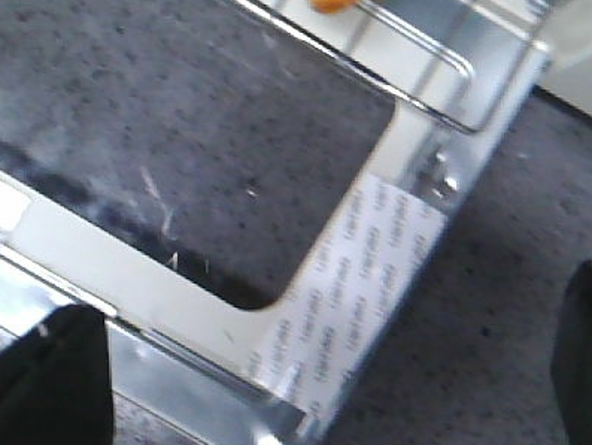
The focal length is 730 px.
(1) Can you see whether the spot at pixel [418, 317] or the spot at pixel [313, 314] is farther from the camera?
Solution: The spot at pixel [418, 317]
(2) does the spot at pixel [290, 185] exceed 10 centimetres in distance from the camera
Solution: Yes
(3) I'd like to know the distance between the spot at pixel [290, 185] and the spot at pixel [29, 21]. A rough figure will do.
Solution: 11 centimetres
